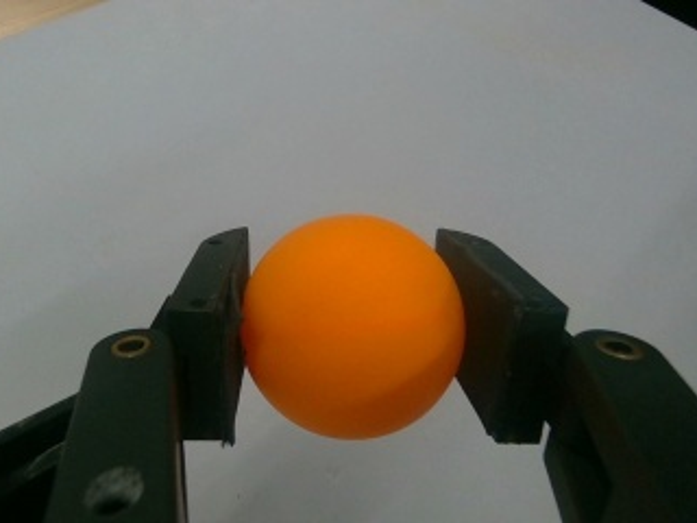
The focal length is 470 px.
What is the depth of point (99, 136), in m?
0.212
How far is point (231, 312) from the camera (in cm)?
8.6
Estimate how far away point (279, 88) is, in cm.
24.4
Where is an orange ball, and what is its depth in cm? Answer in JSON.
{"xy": [353, 330], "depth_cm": 7.8}
